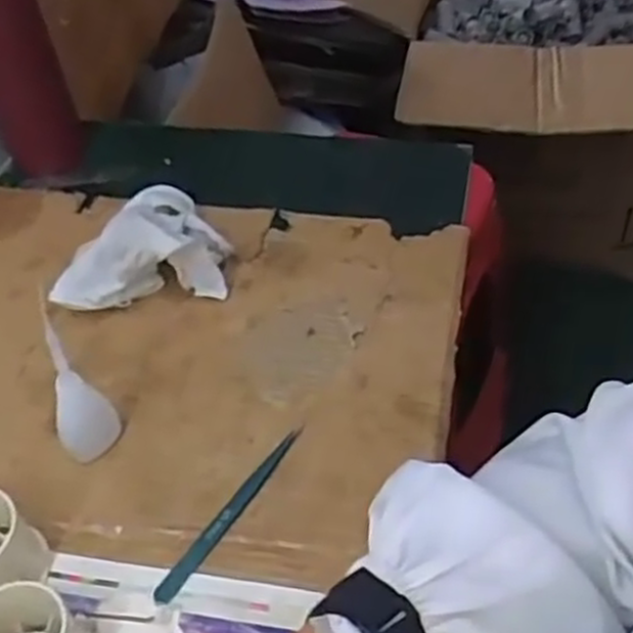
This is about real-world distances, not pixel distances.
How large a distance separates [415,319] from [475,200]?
53.8 cm

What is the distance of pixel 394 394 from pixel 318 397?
0.05 metres

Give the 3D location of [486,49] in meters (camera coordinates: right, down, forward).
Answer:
(0.270, -0.424, 1.251)

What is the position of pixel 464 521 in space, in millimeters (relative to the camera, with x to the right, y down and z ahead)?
(70, 97, 377)

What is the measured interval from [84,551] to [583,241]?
4.229ft

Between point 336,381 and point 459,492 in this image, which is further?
point 336,381

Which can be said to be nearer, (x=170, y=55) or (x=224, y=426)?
(x=224, y=426)

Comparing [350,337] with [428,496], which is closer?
[428,496]

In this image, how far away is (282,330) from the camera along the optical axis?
0.55 metres

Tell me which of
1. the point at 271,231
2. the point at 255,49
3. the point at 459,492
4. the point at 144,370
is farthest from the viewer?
the point at 255,49

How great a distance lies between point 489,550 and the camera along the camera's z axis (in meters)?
0.37

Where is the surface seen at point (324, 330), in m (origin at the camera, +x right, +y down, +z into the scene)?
(0.006, 0.010, 0.548)

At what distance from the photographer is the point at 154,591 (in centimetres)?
42.9

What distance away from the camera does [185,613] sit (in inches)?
16.53

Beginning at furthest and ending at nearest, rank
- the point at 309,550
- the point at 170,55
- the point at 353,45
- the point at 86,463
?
the point at 353,45 > the point at 170,55 > the point at 86,463 > the point at 309,550

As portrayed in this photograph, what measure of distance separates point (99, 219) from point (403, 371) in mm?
287

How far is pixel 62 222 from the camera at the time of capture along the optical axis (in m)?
0.64

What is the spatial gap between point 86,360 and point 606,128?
32.91 inches

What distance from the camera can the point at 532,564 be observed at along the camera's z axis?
0.37 meters

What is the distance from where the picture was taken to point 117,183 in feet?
2.30

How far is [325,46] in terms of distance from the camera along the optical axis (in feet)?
4.27

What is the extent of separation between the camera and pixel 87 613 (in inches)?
16.72

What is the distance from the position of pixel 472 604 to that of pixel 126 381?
0.891 feet
